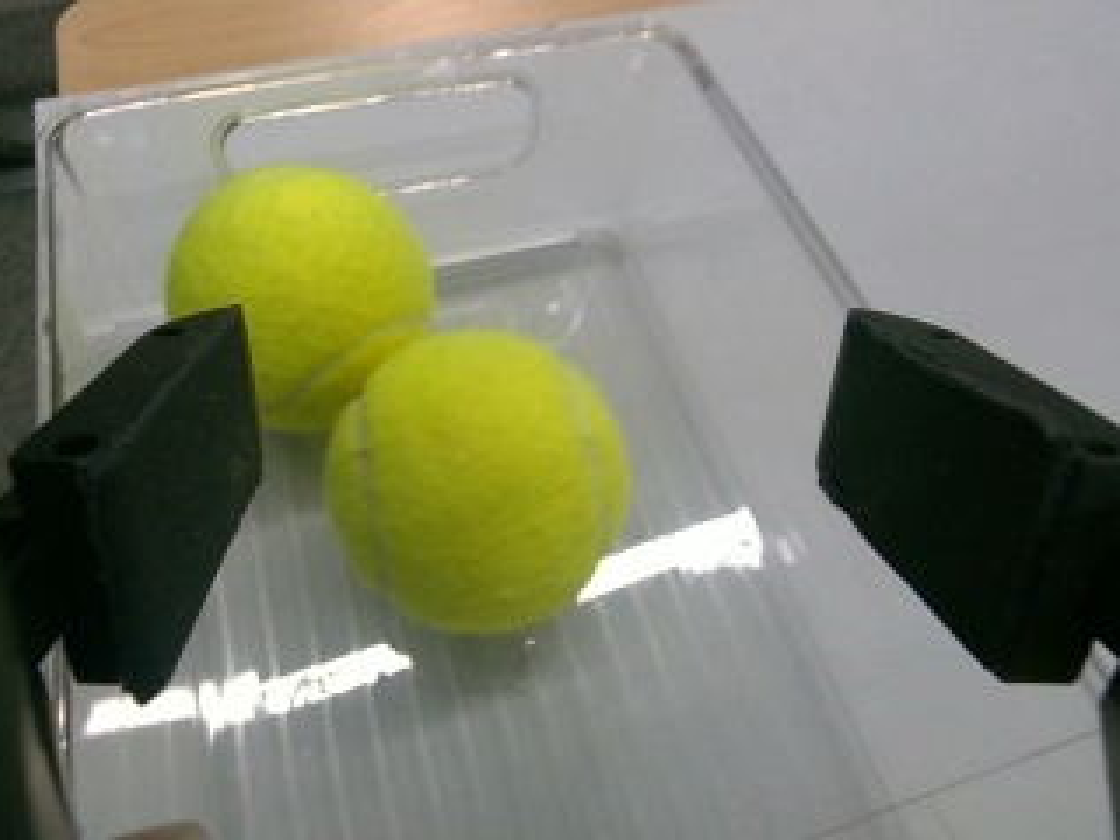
In the real scene, the tray at (645, 722) and the tennis ball at (474, 477) are separated by 8.3 cm, point to point.
Comparing the tray and the tennis ball at (474, 477), the more distant object is the tray.
To grasp the tennis ball at (474, 477), the gripper must open about 5.9 cm.
